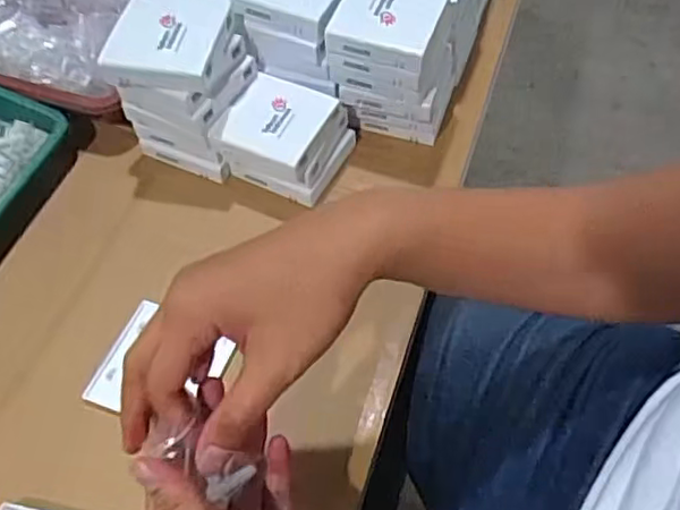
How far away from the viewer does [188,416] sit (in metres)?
0.364

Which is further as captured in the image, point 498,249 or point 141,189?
point 141,189

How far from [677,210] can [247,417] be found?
0.854 feet

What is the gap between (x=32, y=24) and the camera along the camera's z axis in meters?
0.690

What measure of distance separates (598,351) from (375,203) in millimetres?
213

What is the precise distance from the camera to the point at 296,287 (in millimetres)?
344

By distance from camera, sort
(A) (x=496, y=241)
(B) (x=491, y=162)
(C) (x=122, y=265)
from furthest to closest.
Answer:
(B) (x=491, y=162)
(C) (x=122, y=265)
(A) (x=496, y=241)

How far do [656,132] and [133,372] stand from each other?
1768 millimetres

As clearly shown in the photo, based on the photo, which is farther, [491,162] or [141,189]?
[491,162]

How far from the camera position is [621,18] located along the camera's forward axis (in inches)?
75.02

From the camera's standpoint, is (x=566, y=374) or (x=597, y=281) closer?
(x=597, y=281)

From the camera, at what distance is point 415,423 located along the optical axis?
1.903ft

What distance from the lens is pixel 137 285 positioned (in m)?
0.617

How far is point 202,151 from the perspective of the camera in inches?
24.48

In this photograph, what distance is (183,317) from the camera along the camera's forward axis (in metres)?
0.340

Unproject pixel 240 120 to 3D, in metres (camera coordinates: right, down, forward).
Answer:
(-0.082, -0.116, 0.597)

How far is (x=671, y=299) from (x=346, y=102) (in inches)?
13.70

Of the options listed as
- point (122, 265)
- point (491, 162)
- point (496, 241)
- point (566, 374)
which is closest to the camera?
point (496, 241)

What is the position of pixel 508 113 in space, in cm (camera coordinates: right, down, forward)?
(43.7, -36.7, 174.8)

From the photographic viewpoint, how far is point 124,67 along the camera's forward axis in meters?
0.551

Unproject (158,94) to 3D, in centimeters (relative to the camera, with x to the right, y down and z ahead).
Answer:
(-14.5, -13.3, 57.5)

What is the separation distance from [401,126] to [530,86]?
4.140 ft
